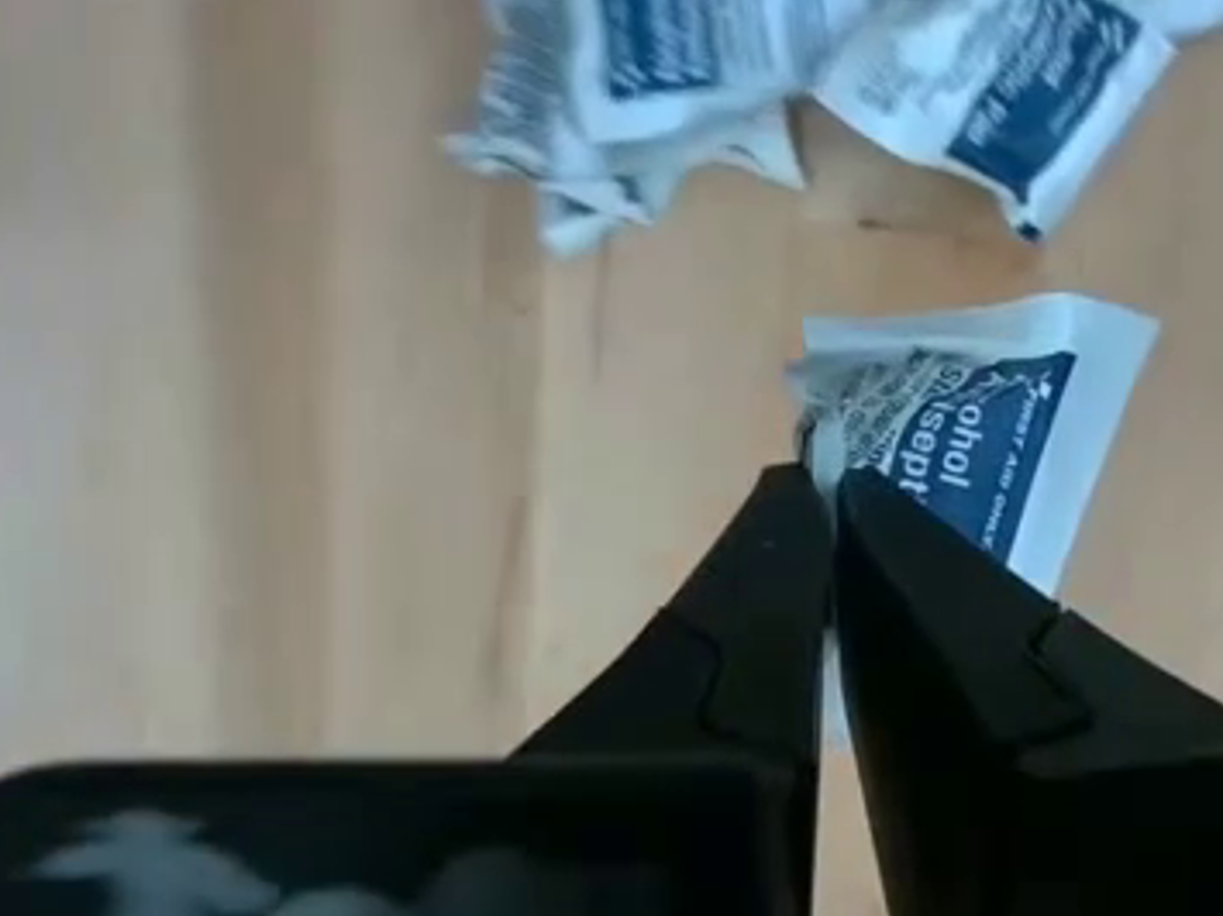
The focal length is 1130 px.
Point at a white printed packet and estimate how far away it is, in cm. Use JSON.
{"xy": [997, 74], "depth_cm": 18.3}
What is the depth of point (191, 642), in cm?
26.5
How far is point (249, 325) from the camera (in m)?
0.24
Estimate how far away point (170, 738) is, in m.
0.27
